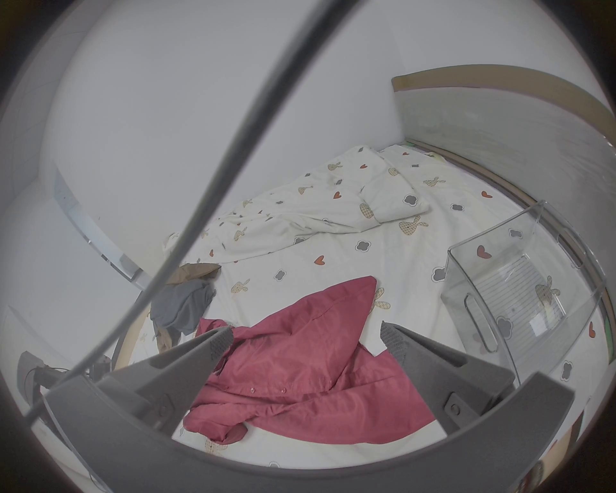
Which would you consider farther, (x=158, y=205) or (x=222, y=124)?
(x=158, y=205)

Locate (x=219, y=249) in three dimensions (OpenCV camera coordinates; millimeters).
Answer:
(-482, 15, 846)

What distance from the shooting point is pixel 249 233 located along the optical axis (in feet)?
2.31

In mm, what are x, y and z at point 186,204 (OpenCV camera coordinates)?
(-927, -319, 1075)

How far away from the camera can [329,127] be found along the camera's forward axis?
831mm

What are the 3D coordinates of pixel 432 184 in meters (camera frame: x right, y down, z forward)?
(0.477, -0.239, 0.524)

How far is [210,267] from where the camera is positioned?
0.72 m

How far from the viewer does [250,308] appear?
0.50 metres

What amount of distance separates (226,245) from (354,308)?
2.299 feet

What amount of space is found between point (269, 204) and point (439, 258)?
2.617 feet

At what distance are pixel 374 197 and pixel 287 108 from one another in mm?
727

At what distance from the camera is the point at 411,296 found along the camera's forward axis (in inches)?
12.52

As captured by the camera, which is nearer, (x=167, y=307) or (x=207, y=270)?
(x=167, y=307)

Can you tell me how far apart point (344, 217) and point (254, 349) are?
1.517 feet

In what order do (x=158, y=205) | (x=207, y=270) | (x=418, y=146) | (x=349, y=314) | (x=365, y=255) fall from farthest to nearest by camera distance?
1. (x=158, y=205)
2. (x=418, y=146)
3. (x=207, y=270)
4. (x=365, y=255)
5. (x=349, y=314)

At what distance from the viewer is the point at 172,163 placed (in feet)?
2.86

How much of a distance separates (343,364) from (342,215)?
0.42m

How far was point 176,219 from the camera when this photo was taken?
1139 millimetres

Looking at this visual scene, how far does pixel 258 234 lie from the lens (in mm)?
684

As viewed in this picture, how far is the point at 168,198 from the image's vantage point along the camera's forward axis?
102.2cm

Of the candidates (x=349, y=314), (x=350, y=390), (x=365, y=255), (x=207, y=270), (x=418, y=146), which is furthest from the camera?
(x=418, y=146)

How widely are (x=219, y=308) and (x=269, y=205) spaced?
0.57 metres
